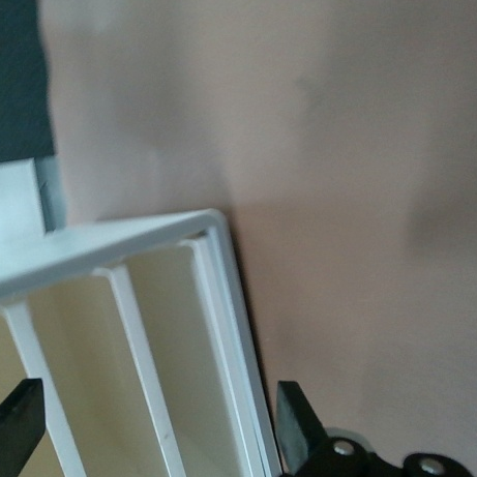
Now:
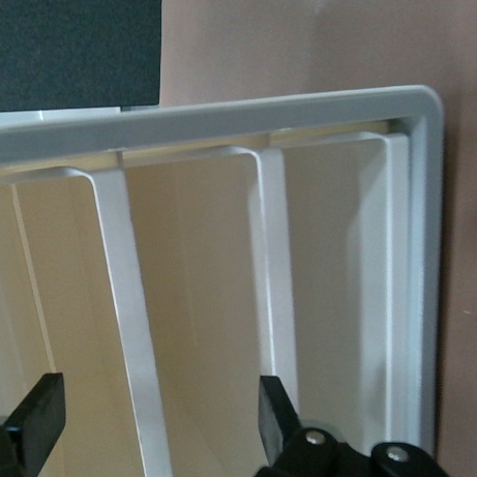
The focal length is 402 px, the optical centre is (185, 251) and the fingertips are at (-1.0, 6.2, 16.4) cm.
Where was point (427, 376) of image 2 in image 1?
[256, 386]
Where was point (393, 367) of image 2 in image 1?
[233, 384]
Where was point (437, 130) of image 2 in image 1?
[224, 233]
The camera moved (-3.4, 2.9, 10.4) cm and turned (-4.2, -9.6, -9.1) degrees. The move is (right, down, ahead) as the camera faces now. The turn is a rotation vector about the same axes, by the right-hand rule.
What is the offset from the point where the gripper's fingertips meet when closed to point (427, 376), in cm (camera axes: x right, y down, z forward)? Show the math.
In image 1: (256, 386)
Lens distortion: small
With the camera's turn undone = (256, 386) rotated by (4.2, 9.6, 9.1) degrees = (305, 374)
Parallax in x = 305 - 427 = -122 px
Pixels from centre = 305 - 185 = 120 px
Depth = (focal length * move right - pixels from centre * move ahead) / parallax = (402 * (-3.4) - 120 * 10.4) / (-122) = (-1366.8 - 1248) / (-122) = -2614.8 / (-122) = 21.4 cm
Right of the camera ≈ 13.0 cm
Down from the camera ≈ 6.7 cm
From the fingertips = (right, down, depth) - fingertips = (13.0, 6.7, 21.4) - (-1.0, 6.2, 16.4) = (14.0, 0.5, 5.0) cm
Between the fingers? no
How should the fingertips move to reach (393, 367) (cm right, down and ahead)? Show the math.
In image 1: (233, 384)
Lens distortion: small
With the camera's turn undone = (233, 384) rotated by (4.2, 9.6, 9.1) degrees = (281, 367)
Parallax in x = 281 - 393 = -112 px
Pixels from centre = 281 - 185 = 96 px
Depth = (focal length * move right - pixels from centre * move ahead) / parallax = (402 * (-3.4) - 96 * 10.4) / (-112) = (-1366.8 - 998.4) / (-112) = -2365.2 / (-112) = 21.1 cm
Right of the camera ≈ 11.0 cm
Down from the camera ≈ 6.2 cm
From the fingertips = (right, down, depth) - fingertips = (11.0, 6.2, 21.1) - (-1.0, 6.2, 16.4) = (12.0, 0.0, 4.7) cm
Between the fingers? no
